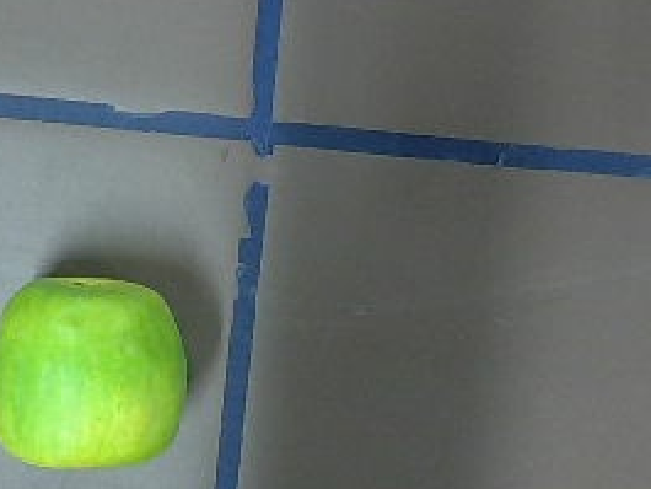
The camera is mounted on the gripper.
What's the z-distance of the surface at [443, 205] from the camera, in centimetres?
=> 49.3 centimetres
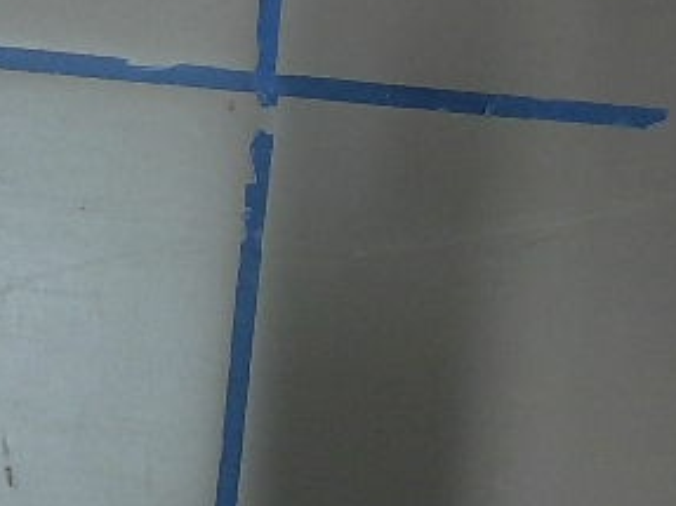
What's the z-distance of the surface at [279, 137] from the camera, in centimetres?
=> 49.5 centimetres
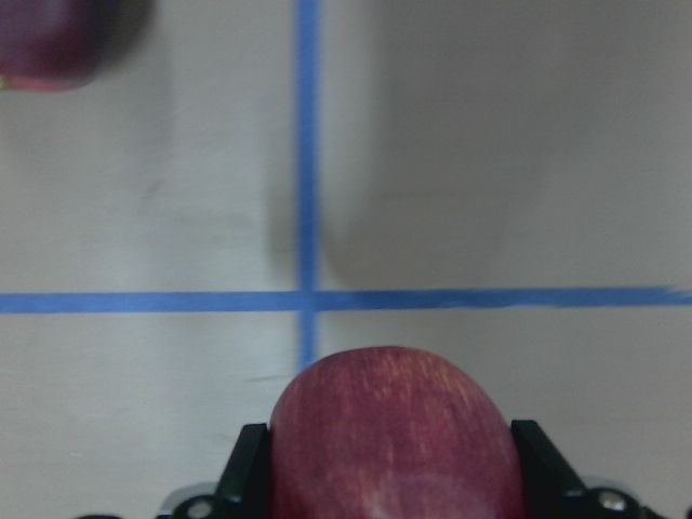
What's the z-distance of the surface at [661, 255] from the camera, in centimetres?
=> 23.5 centimetres
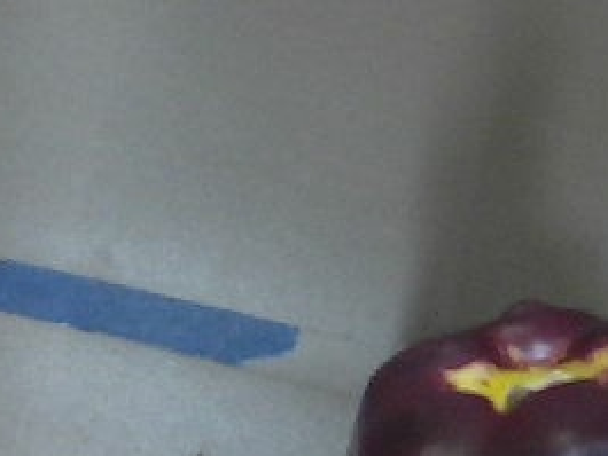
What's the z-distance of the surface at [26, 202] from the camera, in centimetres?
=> 19.2 centimetres
